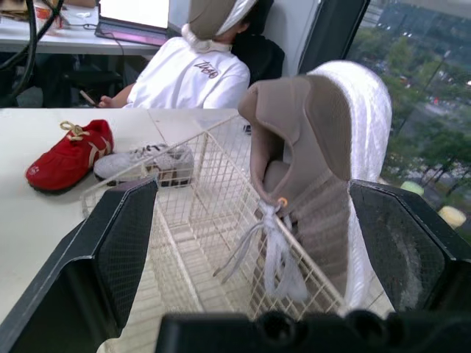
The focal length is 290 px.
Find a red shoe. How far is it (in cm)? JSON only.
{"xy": [59, 169], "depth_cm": 43.2}
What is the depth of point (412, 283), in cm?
7.0
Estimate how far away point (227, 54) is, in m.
1.015
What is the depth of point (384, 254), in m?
0.081
